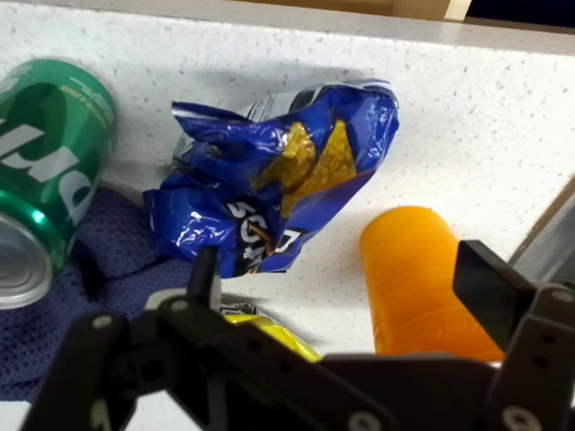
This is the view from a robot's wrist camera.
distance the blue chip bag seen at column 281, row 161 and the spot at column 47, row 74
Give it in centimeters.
Approximately 11.1 cm.
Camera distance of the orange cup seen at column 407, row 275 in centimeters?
Approximately 25.1 cm.
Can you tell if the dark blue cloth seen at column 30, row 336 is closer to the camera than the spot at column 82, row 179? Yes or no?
No.
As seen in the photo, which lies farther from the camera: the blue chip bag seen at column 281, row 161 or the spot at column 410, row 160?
The spot at column 410, row 160.
